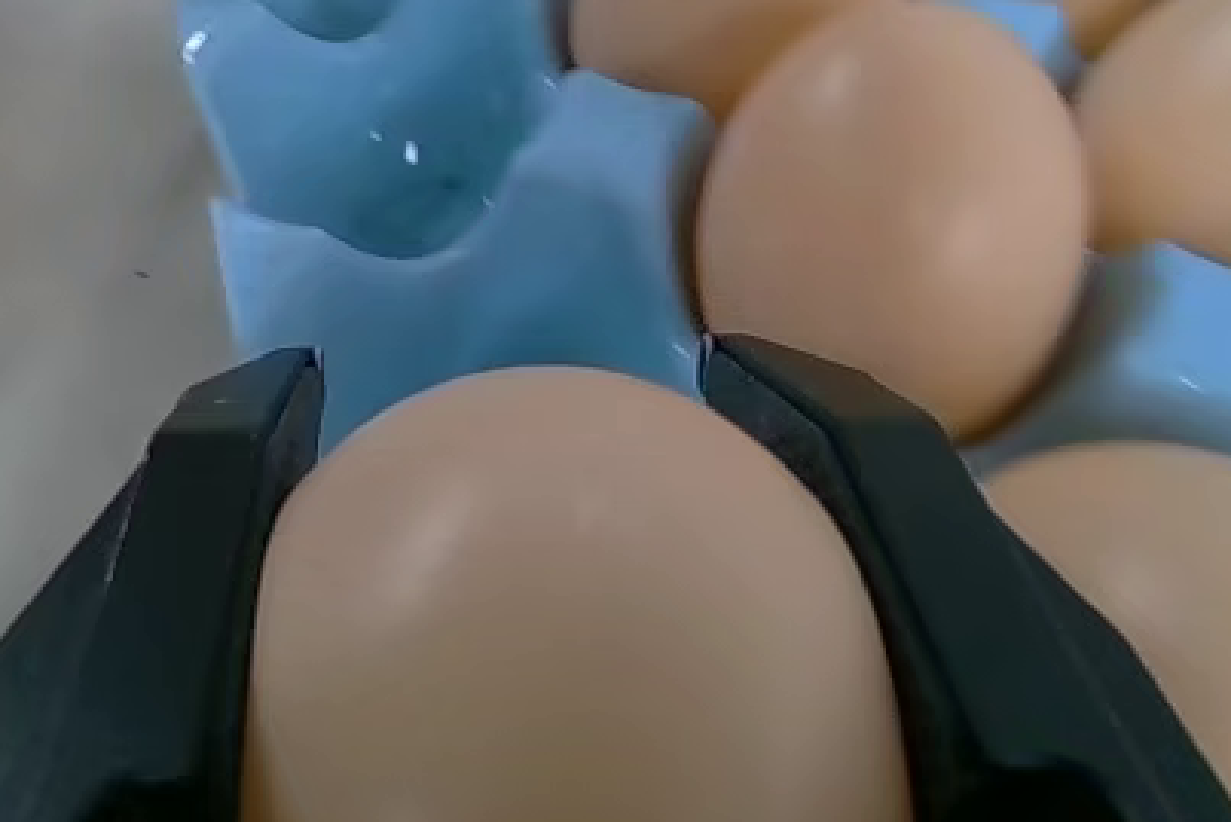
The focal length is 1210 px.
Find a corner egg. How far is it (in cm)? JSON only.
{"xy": [575, 753], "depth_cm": 5.8}
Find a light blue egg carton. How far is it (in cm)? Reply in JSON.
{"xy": [392, 142], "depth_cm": 16.7}
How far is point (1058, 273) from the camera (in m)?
0.113
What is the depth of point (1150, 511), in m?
0.085
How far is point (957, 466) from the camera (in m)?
0.072
